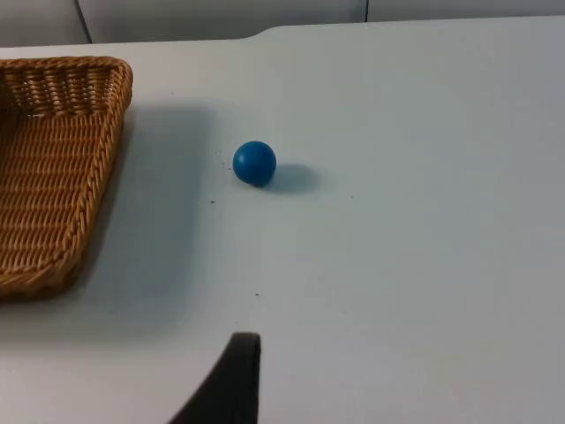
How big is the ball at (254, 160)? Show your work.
True span ~ 4.2 cm
Opposite edges: (247, 183), (261, 141)
Span in the image = sqrt((261 - 247)**2 + (183 - 141)**2) = 44 px
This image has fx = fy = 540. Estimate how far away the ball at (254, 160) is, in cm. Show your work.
Distance = focal length * true span / span in the image = 540 * 4.2 / 44 = 51.5 cm
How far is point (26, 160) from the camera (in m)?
0.556
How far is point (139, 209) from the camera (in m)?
0.516
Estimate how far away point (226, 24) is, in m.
0.765
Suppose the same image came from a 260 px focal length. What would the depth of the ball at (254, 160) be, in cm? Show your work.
Distance = focal length * true span / span in the image = 260 * 4.2 / 44 = 24.8 cm
